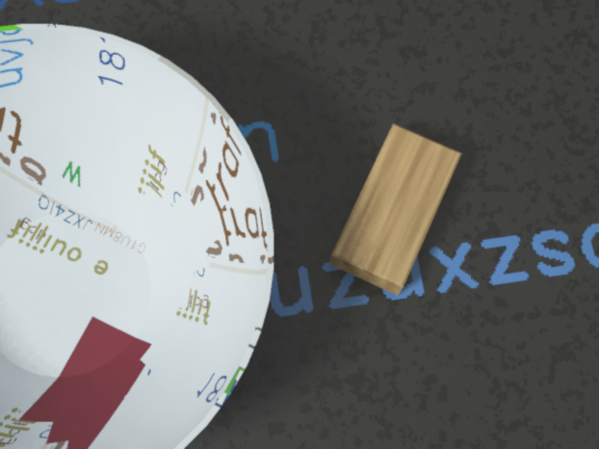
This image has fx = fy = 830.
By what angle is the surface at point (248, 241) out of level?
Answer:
60 deg
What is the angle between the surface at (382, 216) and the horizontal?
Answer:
0 deg
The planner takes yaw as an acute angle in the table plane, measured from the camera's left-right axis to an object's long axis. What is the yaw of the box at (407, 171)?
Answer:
65 deg
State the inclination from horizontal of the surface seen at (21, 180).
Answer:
46 deg
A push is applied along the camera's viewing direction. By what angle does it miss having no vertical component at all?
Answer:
74 deg
